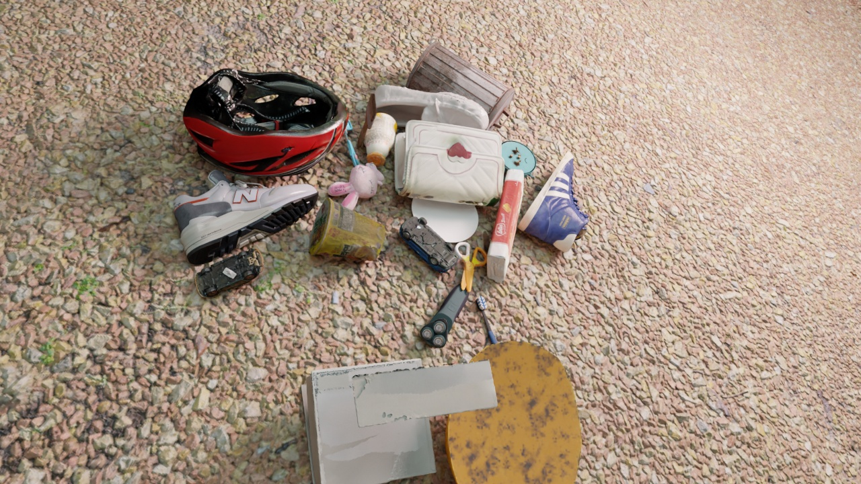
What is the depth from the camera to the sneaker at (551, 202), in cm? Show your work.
Opposite edges: (570, 152), (519, 229)
Physical span parallel to the image plane ~ 18.8 cm
Span in the image = sqrt((570 - 519)**2 + (229 - 152)**2) = 92 px
Focal length ~ 620 px
Depth = focal length * physical span / span in the image = 620 * 18.8 / 92 = 126.7 cm
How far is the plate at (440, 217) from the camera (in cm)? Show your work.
Opposite edges: (411, 212), (478, 220)
Physical span parallel to the image plane ~ 12.9 cm
Span in the image = sqrt((478 - 411)**2 + (220 - 212)**2) = 67 px
Depth = focal length * physical span / span in the image = 620 * 12.9 / 67 = 119.4 cm
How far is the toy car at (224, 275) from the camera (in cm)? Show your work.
Opposite edges: (196, 287), (262, 259)
Physical span parallel to the image plane ~ 11.3 cm
Span in the image = sqrt((262 - 196)**2 + (287 - 259)**2) = 72 px
Depth = focal length * physical span / span in the image = 620 * 11.3 / 72 = 97.3 cm
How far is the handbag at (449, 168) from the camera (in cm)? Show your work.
Opposite edges: (394, 162), (504, 162)
Physical span parallel to the image plane ~ 20.9 cm
Span in the image = 504 - 394 = 110 px
Depth = focal length * physical span / span in the image = 620 * 20.9 / 110 = 117.8 cm
